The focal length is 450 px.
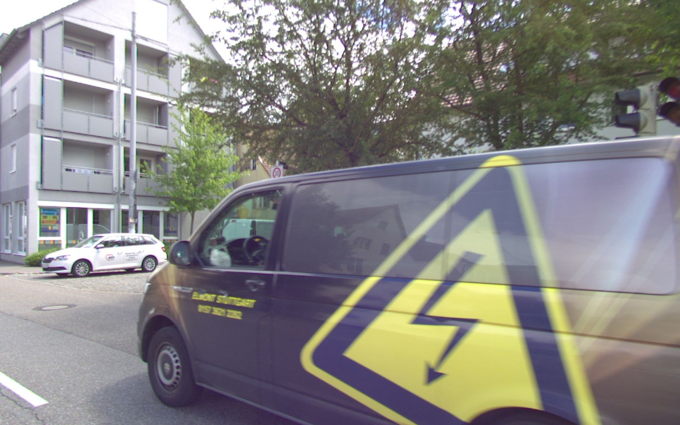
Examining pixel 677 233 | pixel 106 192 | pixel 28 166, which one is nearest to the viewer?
pixel 677 233

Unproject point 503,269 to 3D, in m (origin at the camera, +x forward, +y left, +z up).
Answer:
(2.14, -0.74, -0.26)

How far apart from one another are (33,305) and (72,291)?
2468 mm

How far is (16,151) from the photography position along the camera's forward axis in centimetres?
2232

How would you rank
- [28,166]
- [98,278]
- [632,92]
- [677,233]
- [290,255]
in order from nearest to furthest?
[677,233]
[290,255]
[632,92]
[98,278]
[28,166]

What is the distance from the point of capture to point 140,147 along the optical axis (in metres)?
24.5

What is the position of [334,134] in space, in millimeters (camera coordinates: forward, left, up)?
(9716, 136, 1606)

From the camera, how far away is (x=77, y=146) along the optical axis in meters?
22.9

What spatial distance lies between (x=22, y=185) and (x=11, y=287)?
37.9ft

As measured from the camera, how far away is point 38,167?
20.6 metres

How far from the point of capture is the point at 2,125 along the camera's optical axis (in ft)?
79.5

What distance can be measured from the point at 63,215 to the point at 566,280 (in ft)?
80.4

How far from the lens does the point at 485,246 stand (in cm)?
222

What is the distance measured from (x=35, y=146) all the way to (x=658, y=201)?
2462 centimetres

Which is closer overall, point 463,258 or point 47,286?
point 463,258

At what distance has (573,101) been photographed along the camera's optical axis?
6176 millimetres

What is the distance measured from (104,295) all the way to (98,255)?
187 inches

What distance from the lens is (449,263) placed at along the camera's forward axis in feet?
7.55

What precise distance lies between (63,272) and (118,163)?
1110 centimetres

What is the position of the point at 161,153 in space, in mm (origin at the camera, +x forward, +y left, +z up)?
(25511, 10310, 3295)

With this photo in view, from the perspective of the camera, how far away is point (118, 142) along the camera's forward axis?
2367cm

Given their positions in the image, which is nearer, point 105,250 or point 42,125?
point 105,250

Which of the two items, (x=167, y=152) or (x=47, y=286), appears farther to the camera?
(x=167, y=152)
